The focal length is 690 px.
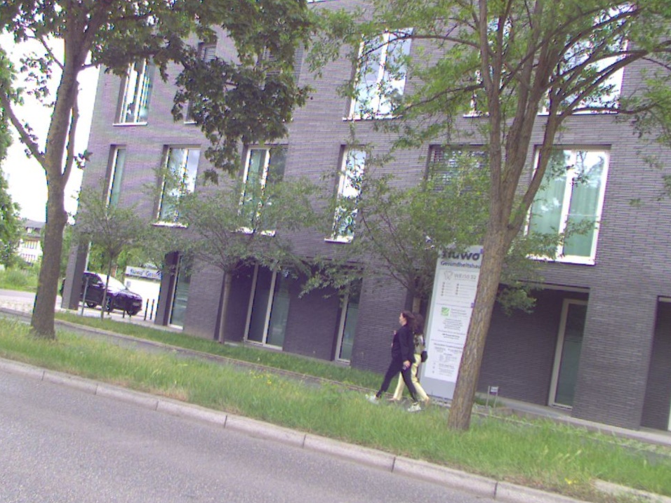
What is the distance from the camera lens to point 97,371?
359 inches

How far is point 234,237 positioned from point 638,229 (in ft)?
32.4

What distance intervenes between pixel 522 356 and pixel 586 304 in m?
2.00

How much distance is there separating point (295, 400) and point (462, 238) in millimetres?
5033

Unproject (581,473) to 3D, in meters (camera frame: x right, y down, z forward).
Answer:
(2.40, 2.13, 7.12)

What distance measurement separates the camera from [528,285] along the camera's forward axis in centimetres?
1549

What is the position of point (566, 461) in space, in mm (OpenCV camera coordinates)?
(2290, 2037, 7226)

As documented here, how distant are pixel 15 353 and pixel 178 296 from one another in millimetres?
14946

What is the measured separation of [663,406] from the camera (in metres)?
17.1

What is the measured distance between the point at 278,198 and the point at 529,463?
12403 millimetres

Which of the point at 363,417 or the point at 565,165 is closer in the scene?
the point at 363,417

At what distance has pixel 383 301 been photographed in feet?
62.8

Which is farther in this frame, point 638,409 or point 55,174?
point 638,409

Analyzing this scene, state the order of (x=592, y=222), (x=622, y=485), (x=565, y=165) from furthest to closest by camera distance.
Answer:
(x=592, y=222) → (x=565, y=165) → (x=622, y=485)

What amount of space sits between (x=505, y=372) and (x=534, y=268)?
505 cm

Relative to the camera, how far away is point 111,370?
9416mm

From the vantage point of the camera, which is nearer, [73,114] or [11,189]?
[73,114]

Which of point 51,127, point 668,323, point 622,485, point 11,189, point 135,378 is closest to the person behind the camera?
point 622,485

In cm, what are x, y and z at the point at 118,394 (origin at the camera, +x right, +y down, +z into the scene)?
(-274, 174, 840)

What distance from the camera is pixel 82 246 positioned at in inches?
816

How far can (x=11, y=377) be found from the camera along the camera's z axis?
8920 millimetres

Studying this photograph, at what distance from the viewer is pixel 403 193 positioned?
53.8 ft

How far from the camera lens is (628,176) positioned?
55.3 ft
